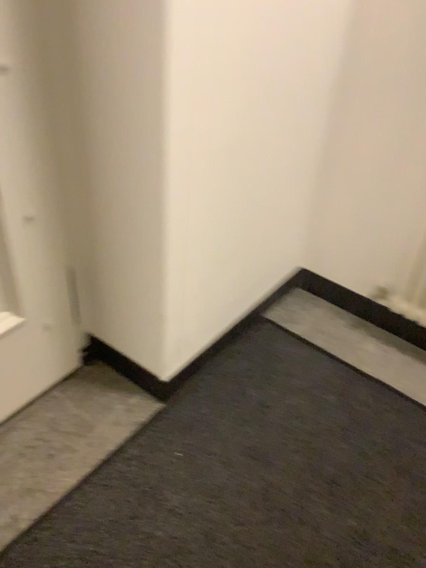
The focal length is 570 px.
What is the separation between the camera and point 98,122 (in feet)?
4.29

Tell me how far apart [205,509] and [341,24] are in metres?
1.36

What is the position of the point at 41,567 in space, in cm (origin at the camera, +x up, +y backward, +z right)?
(-66, -132, -40)

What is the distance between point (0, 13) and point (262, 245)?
40.1 inches

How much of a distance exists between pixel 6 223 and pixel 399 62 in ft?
3.66

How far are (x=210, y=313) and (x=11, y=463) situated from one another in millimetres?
703

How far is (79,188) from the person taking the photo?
1.47 metres

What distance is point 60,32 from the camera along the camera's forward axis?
4.05 ft

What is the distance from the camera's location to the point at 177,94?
3.92ft

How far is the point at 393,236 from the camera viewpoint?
1.84 meters

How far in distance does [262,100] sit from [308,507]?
105 centimetres

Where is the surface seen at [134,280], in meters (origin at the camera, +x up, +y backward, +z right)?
(0.01, -1.52, -0.21)

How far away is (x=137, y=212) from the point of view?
54.2 inches

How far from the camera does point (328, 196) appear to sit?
1932mm

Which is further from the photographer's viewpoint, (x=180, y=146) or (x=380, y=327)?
(x=380, y=327)

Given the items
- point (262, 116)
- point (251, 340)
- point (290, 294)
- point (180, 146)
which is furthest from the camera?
point (290, 294)

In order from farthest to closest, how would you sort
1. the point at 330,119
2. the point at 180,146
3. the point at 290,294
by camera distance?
1. the point at 290,294
2. the point at 330,119
3. the point at 180,146

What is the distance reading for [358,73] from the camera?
5.47 feet

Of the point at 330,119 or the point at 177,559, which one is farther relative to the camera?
the point at 330,119

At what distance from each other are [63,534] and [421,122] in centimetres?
144

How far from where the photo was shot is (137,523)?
1.42 m

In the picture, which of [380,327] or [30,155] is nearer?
[30,155]

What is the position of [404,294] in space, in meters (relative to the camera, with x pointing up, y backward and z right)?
(-0.03, -1.89, 0.62)
